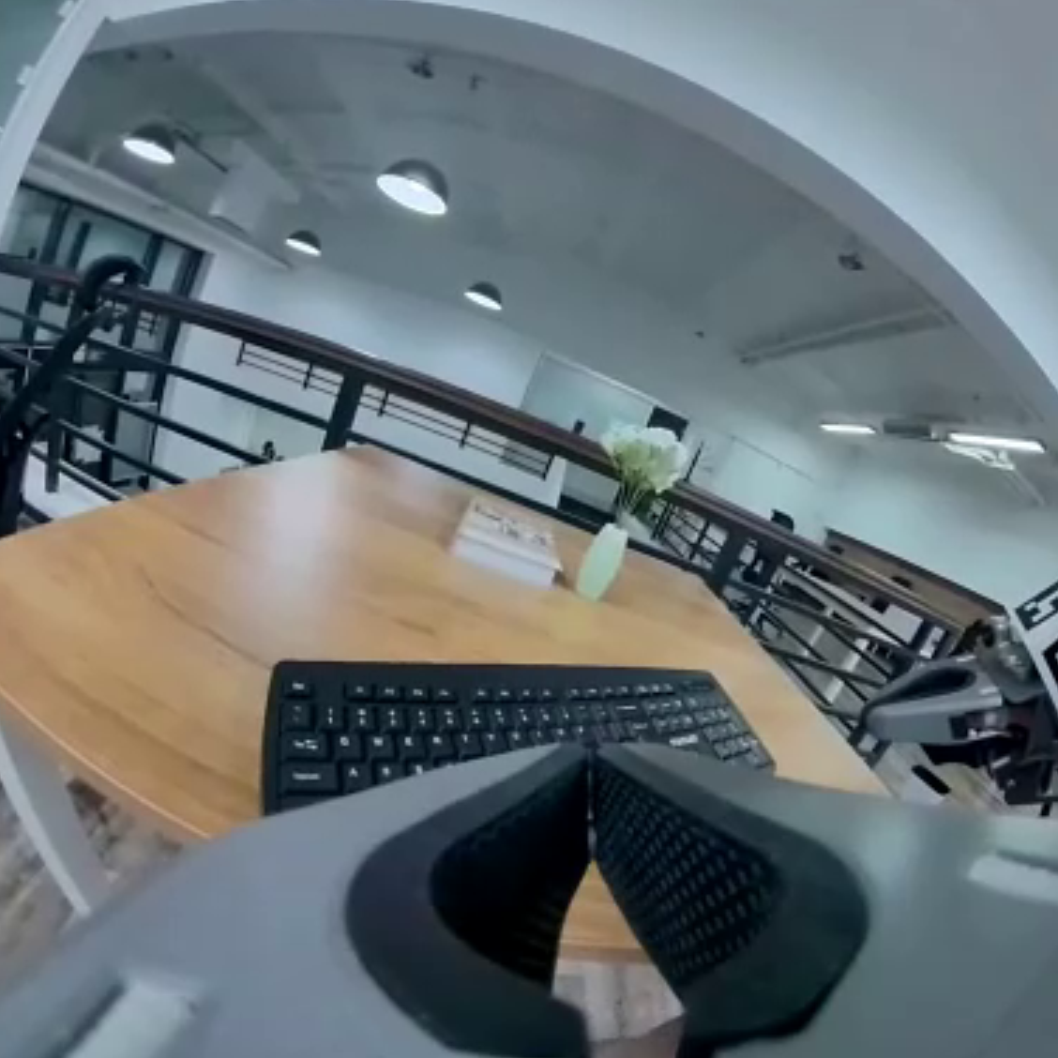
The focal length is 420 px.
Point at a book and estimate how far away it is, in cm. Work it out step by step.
Pixel: (493, 538)
Opposite edges: (463, 523), (559, 561)
Size in the image = sqrt((559 - 463)^2 + (561 - 523)^2) = 103 px
Actual size ≈ 17.0 cm
Distance from the camera = focal length * actual size / size in the image = 420 * 17.0 / 103 = 69.3 cm
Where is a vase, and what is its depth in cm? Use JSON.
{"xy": [606, 547], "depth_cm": 67.9}
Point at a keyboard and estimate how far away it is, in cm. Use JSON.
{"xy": [350, 727], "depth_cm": 22.6}
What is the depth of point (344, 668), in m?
0.256
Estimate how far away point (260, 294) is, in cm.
479.7
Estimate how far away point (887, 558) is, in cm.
597.6
